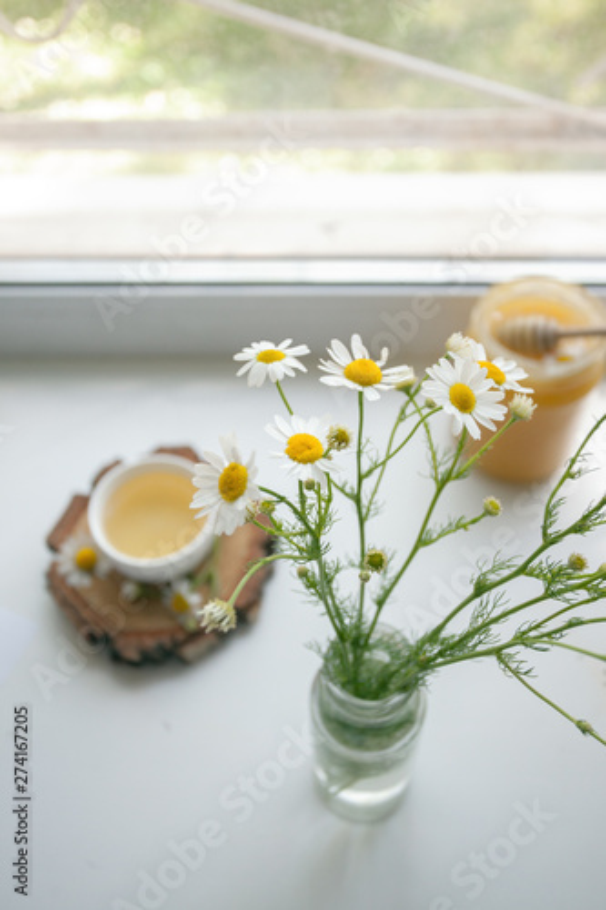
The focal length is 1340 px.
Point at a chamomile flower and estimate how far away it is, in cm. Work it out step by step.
Location: (224, 488)
Edge pixels: (219, 534), (232, 435)
Size in pixels = √((232 − 219)² + (534 − 435)²) = 100 px
Actual size ≈ 3.7 cm
Depth = focal length × actual size ÷ size in pixels = 1340 × 3.7 ÷ 100 = 49.6 cm
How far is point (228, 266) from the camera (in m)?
0.803
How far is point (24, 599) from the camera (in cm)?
73.2
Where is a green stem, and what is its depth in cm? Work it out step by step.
Location: (359, 501)
Edge pixels: (359, 392), (361, 623)
Size in pixels = √((361 − 359)² + (623 − 392)²) = 231 px
Actual size ≈ 9.2 cm
Depth = focal length × actual size ÷ size in pixels = 1340 × 9.2 ÷ 231 = 53.4 cm
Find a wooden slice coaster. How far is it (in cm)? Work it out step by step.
Location: (150, 612)
Edge pixels: (55, 599), (264, 583)
Size in pixels = √((264 − 55)² + (599 − 583)²) = 210 px
Actual size ≈ 11.2 cm
Depth = focal length × actual size ÷ size in pixels = 1340 × 11.2 ÷ 210 = 71.5 cm
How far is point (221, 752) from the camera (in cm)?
69.1
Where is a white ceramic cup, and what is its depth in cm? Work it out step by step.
Location: (153, 563)
Edge pixels: (122, 463), (168, 579)
Size in pixels = √((168 − 122)² + (579 − 463)²) = 125 px
Actual size ≈ 6.6 cm
Depth = focal length × actual size ÷ size in pixels = 1340 × 6.6 ÷ 125 = 70.8 cm
